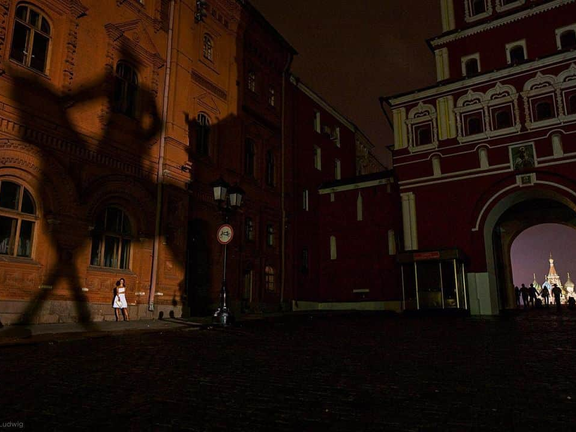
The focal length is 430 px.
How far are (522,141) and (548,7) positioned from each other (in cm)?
793

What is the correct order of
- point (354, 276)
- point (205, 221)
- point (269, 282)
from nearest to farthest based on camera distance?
1. point (205, 221)
2. point (269, 282)
3. point (354, 276)

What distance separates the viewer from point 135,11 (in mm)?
16779

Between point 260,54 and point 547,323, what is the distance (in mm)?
19975

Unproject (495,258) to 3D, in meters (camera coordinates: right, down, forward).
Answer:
(11.73, 2.42, 24.01)

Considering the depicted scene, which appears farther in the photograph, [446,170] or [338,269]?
[338,269]

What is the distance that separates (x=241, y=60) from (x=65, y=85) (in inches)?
445

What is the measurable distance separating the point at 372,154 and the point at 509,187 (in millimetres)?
21379

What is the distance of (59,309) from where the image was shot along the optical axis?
41.3ft

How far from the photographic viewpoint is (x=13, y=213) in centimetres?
1206

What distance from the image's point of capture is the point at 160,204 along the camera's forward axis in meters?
16.3

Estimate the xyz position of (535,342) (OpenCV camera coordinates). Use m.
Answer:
(4.45, 2.28, 7.64)

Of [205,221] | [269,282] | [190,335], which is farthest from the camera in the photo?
[269,282]

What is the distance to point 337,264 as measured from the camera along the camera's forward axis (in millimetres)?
28898

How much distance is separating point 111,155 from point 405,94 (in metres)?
17.9

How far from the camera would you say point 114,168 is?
14.9 meters

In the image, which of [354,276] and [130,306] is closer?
[130,306]

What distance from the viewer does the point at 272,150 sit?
2541 cm

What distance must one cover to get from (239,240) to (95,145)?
8.65 metres

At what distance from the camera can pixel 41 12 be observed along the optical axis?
44.7ft

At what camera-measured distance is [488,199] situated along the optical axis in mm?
22517

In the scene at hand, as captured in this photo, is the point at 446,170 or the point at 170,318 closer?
the point at 170,318

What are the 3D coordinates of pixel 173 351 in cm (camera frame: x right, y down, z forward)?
(-175, 207, 653)
